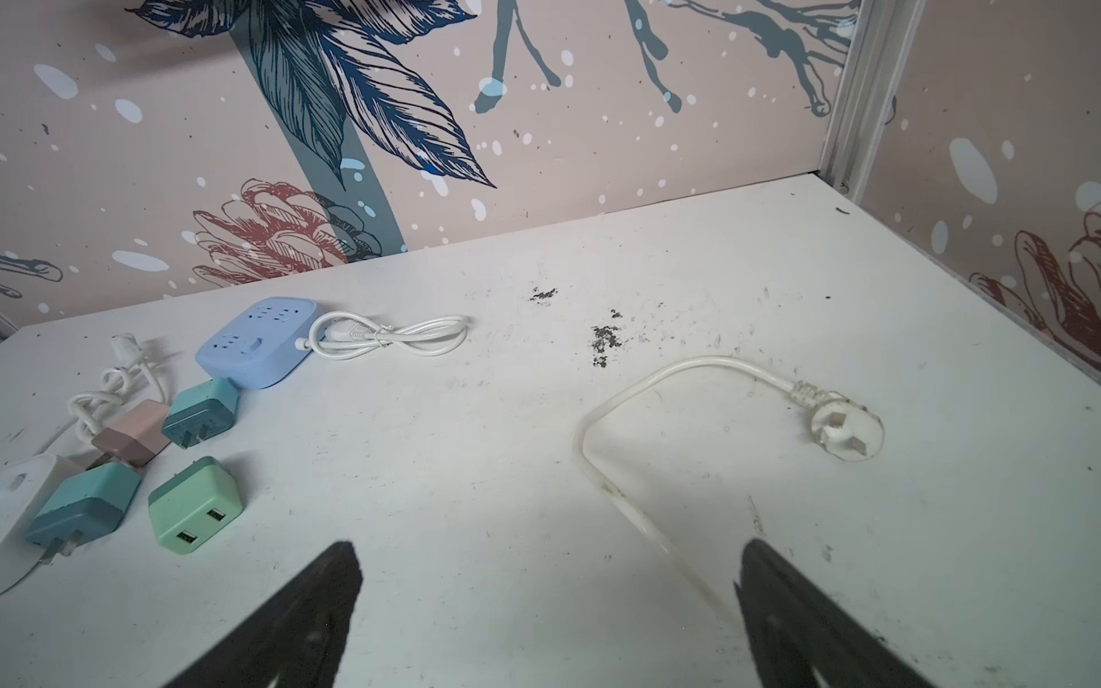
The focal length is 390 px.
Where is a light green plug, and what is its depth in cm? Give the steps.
Pixel: (196, 503)
Edge pixels: (173, 477), (213, 535)
Size in the image = √((213 - 173)² + (535 - 477)²) = 70 px
True size ≈ 4.8 cm
Depth = focal length × true size / size in the image = 390 × 4.8 / 70 = 26.7 cm
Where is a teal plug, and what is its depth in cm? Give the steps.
Pixel: (204, 407)
Edge pixels: (190, 388), (210, 437)
Size in the image = √((210 - 190)² + (437 - 388)²) = 53 px
True size ≈ 4.6 cm
Depth = focal length × true size / size in the image = 390 × 4.6 / 53 = 33.8 cm
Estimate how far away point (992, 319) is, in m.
0.27
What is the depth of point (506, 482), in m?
0.25
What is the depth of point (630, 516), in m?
0.23
